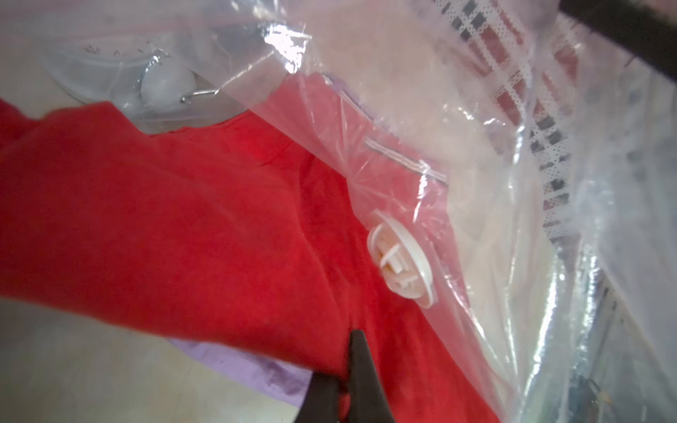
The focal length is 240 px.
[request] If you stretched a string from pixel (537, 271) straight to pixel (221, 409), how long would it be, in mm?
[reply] 503 mm
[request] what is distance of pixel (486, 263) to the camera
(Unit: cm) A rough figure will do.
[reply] 36 cm
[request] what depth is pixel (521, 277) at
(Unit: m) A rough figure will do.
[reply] 0.40 m
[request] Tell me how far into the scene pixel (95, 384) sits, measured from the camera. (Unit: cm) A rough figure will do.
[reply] 17 cm
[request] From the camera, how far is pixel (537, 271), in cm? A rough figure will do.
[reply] 42 cm
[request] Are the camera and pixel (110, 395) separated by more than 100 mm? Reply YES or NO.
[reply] YES
